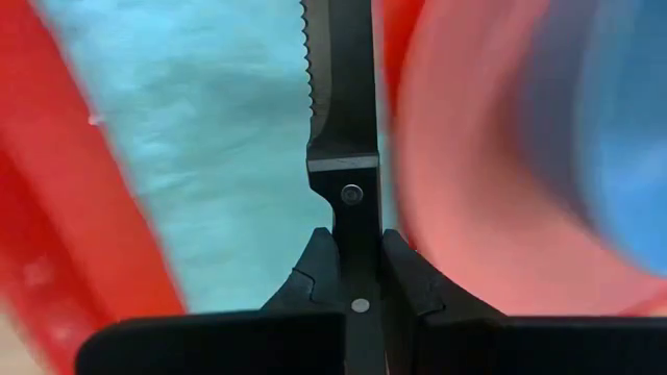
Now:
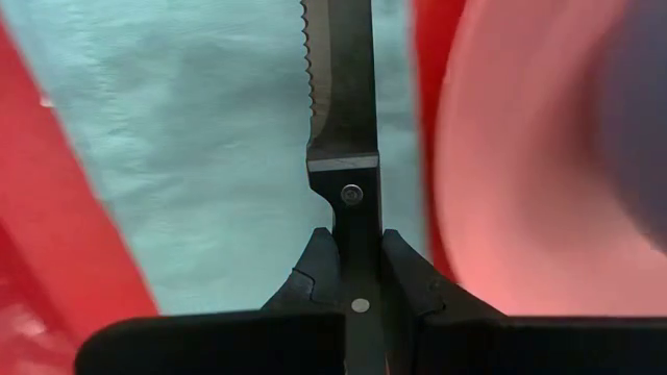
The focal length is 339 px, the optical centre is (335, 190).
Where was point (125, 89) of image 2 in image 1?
[158, 105]
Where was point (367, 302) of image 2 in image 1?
moved
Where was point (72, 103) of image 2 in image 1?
[116, 118]
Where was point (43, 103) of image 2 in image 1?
[91, 120]
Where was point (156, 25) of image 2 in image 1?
[184, 56]
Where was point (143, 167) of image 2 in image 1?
[170, 167]
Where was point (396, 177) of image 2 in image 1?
hidden
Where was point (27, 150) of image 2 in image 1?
[75, 157]
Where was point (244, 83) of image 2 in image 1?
[251, 99]
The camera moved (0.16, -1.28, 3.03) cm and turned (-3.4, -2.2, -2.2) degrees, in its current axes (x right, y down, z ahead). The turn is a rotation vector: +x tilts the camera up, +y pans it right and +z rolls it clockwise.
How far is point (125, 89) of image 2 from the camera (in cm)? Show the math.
In image 1: (158, 105)
Lens distortion: small
Corrected for the turn = (158, 105) rotated by (3.4, 2.2, 2.2) degrees = (175, 79)
Disparity in x = 175 - 125 = 50 px
Pixels from centre = 175 - 335 = -160 px
Depth = (focal length * move right - pixels from centre * move ahead) / disparity = (339 * 0.16 - (-160) * 3.03) / 50 = (54.24 - (-484.8)) / 50 = 539.04 / 50 = 10.8 cm
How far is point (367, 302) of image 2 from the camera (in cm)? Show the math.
In image 1: it moved, so can't triangulate
Depth by eye ~ 10.0 cm
